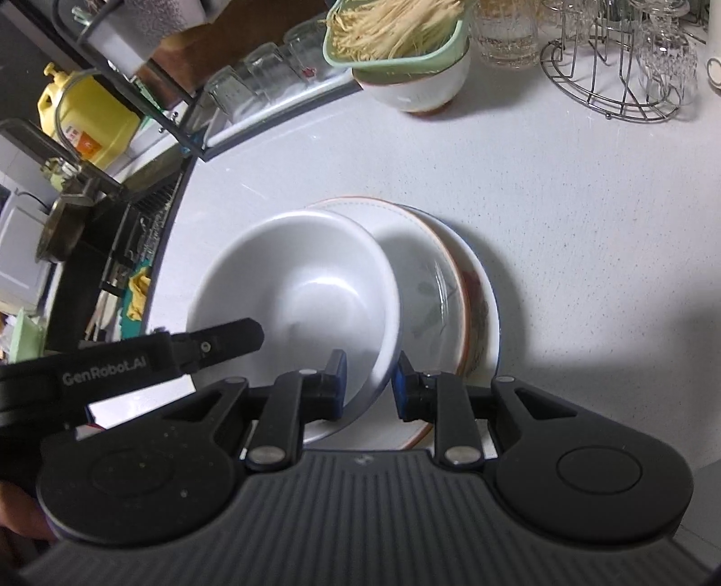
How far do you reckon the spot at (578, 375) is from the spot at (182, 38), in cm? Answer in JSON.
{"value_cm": 59.7}

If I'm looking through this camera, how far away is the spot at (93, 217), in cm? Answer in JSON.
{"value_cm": 67.0}

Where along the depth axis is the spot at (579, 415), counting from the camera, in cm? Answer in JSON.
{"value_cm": 6.2}

